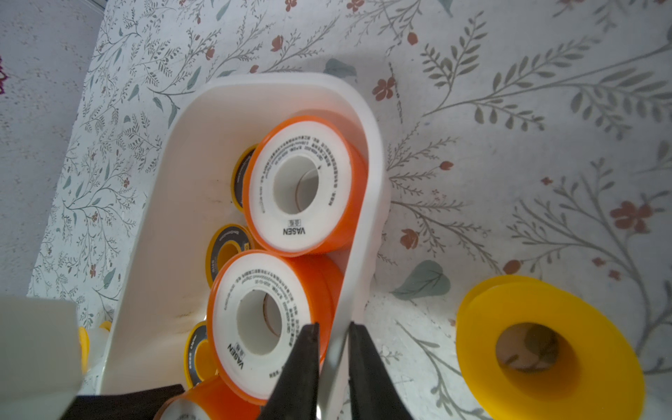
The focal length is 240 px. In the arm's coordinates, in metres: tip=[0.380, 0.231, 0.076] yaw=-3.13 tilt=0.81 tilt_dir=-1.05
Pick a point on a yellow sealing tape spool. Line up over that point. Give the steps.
Yellow sealing tape spool: at (591, 385)
Spot straight below the gripper: (334, 339)
Gap right in the image ≈ 0.087 m
Gap up in the image ≈ -0.012 m
Image right, in the arm's axes = (cos(yaw), sin(yaw)) = (cos(-3.13), sin(-3.13)) = (-1.000, -0.012)
Image up, in the arm's axes = (-sin(yaw), cos(yaw)) = (0.012, -1.000)
Move = gap right * image right + gap up * image up = 0.087 * (-1.000, -0.012) + (-0.012) * (0.012, -1.000) = (-0.087, 0.011) m
Goal = tip + move = (0.380, 0.231) + (-0.087, 0.011) = (0.293, 0.242) m
Length of the move = sqrt((-0.087)^2 + 0.011^2) = 0.088 m
Lined up before moving (within 0.02 m)? 0.088 >= 0.02, so no
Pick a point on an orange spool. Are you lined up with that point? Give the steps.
Orange spool: at (306, 172)
Spot straight below the gripper: (334, 339)
Gap right in the image ≈ -0.029 m
Gap up in the image ≈ 0.077 m
Image right, in the arm's axes = (cos(yaw), sin(yaw)) = (cos(-3.13), sin(-3.13)) = (-1.000, -0.012)
Image up, in the arm's axes = (-sin(yaw), cos(yaw)) = (0.012, -1.000)
Move = gap right * image right + gap up * image up = -0.029 * (-1.000, -0.012) + 0.077 * (0.012, -1.000) = (0.030, -0.077) m
Goal = tip + move = (0.380, 0.231) + (0.030, -0.077) = (0.410, 0.154) m
Length of the move = sqrt(0.030^2 + (-0.077)^2) = 0.083 m
Lined up (within 0.02 m)? 0.083 >= 0.02, so no
